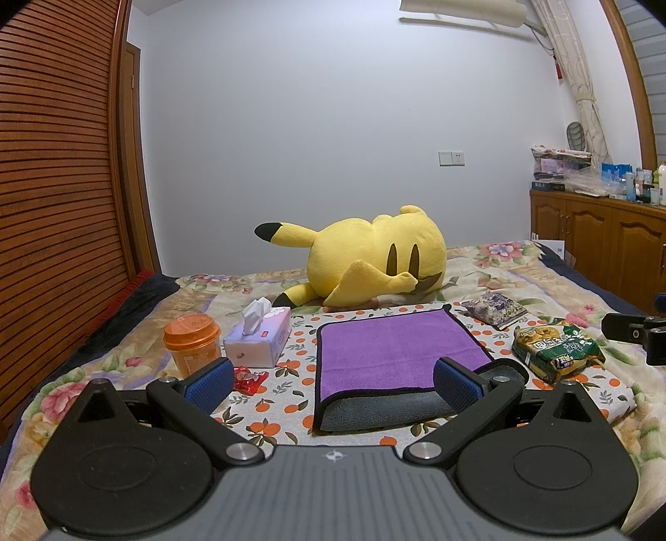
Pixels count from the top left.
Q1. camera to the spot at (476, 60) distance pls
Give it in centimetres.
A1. approx. 148.1 centimetres

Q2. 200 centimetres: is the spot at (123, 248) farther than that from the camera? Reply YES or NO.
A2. NO

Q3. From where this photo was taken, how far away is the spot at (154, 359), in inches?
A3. approx. 22.0 inches

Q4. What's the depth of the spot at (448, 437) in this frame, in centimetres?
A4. approx. 6.5 centimetres

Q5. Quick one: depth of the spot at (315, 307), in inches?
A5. approx. 32.3 inches

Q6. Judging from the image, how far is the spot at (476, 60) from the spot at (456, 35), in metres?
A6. approx. 0.221 metres

